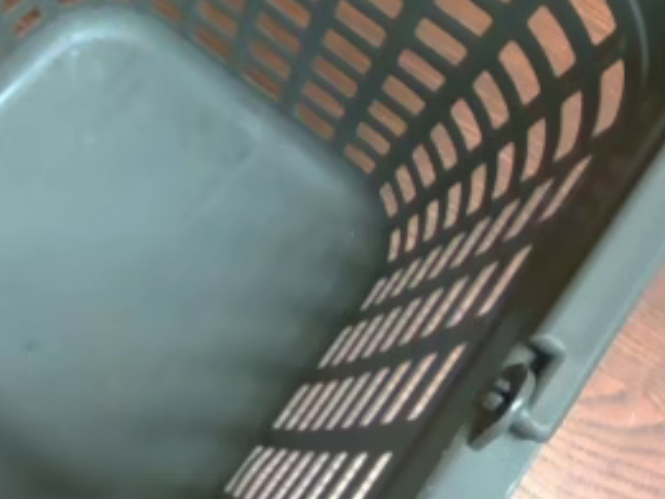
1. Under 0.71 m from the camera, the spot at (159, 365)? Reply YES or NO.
YES
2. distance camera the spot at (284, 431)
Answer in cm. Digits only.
38.4
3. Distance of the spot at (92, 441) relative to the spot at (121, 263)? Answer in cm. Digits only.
9.1
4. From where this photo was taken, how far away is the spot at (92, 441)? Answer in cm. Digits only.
41.3
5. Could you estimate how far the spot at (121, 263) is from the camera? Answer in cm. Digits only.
43.7
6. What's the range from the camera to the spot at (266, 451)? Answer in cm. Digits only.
38.6
